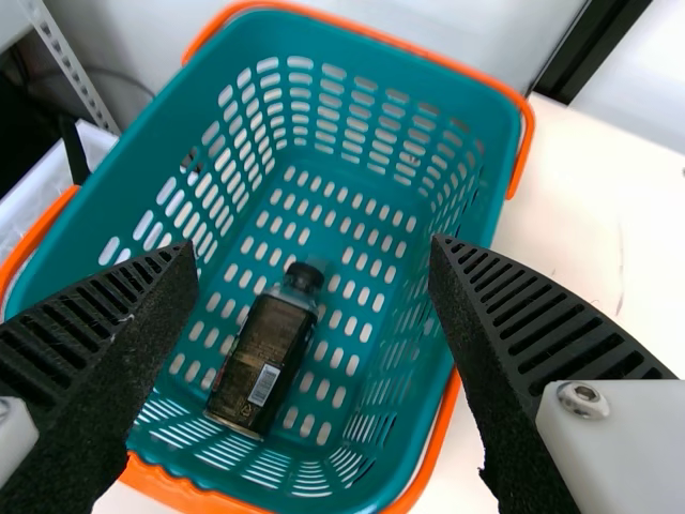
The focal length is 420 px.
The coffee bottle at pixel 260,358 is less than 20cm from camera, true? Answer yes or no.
no

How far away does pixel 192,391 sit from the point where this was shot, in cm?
About 40.5cm from the camera.

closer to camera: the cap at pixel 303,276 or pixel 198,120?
Pixel 198,120 is closer.

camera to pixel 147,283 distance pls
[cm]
I'd estimate 10.9cm.

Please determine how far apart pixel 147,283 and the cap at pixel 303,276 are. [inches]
11.8in

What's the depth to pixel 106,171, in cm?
Roughly 27.3cm.

